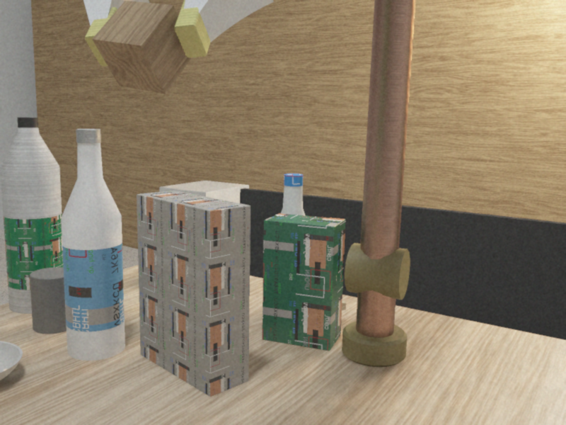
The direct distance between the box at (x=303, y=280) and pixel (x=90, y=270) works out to 11.1 inches.
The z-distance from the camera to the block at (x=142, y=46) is 10.0 inches.
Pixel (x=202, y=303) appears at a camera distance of 25.7 inches.
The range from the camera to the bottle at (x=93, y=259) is 28.7 inches.
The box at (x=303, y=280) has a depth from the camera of 31.2 inches.
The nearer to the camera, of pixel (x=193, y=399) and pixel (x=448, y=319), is pixel (x=193, y=399).
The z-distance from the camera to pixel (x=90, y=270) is 28.8 inches.
